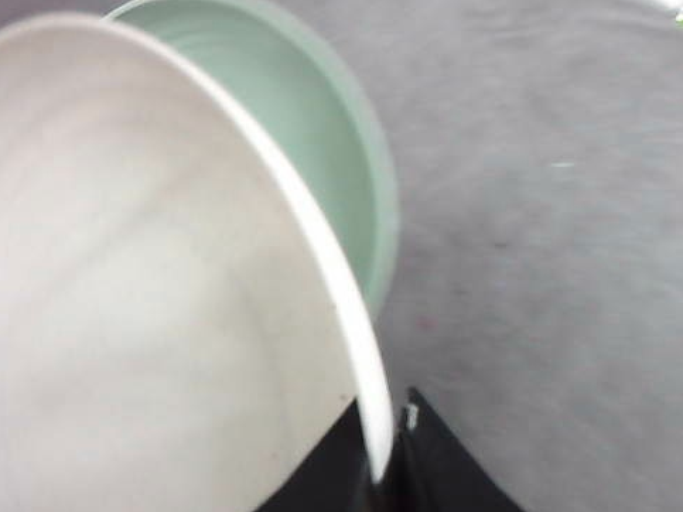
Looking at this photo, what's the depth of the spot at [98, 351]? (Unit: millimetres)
182 millimetres
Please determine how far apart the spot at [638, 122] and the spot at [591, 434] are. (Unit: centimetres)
30.3 centimetres
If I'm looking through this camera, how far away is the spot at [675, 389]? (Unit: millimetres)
415 millimetres
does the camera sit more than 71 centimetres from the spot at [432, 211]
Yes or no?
No
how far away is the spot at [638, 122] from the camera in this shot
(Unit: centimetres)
55.5 centimetres
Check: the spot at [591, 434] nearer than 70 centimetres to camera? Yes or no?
Yes
